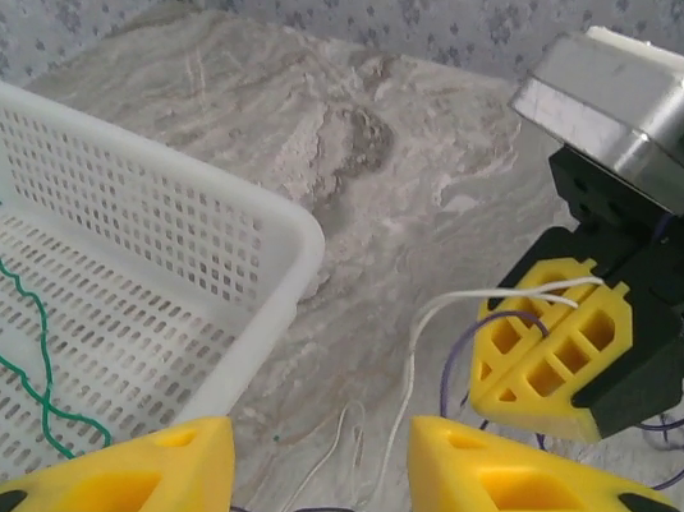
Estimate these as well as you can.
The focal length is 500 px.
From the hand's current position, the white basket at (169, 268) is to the left.
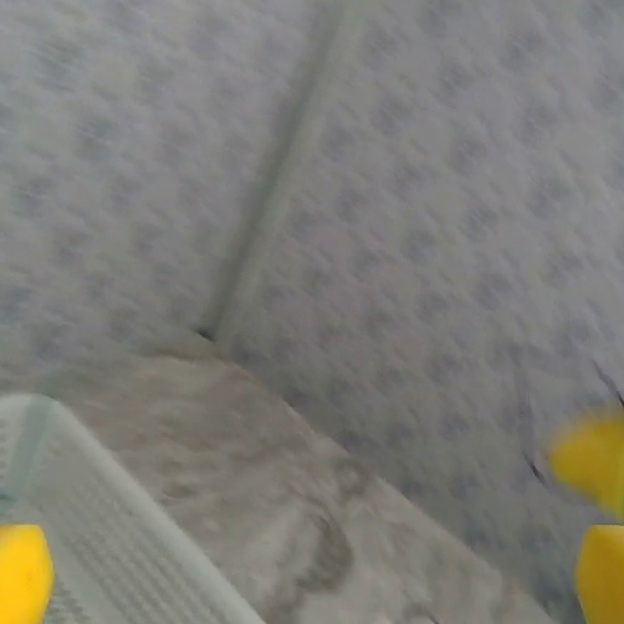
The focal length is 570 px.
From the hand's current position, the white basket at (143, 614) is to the left.
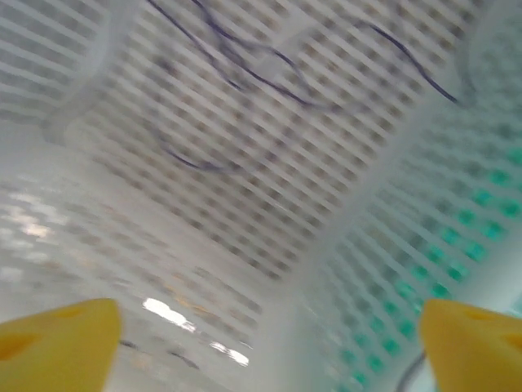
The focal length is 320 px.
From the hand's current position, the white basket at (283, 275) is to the right.
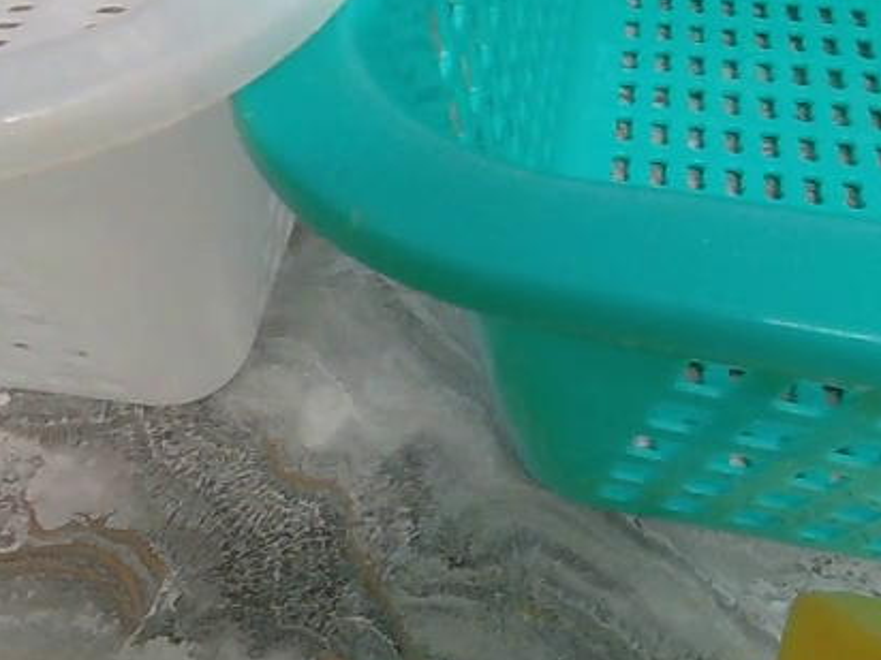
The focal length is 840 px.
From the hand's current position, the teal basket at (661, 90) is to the right.
